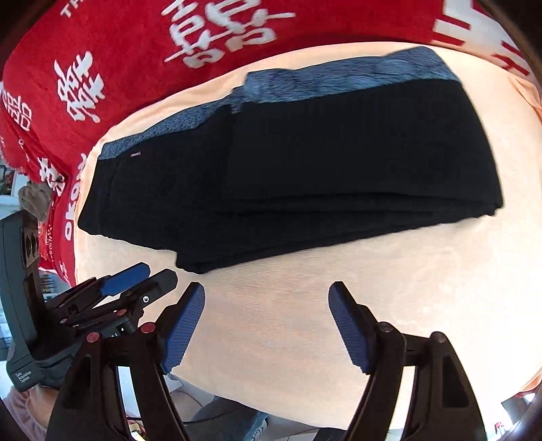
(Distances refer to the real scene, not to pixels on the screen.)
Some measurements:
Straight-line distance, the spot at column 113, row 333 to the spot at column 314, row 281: 0.165 m.
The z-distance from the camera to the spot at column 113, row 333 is 0.102 m.
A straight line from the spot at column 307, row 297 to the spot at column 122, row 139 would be 0.387 m long.
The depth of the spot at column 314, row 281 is 0.172 m.
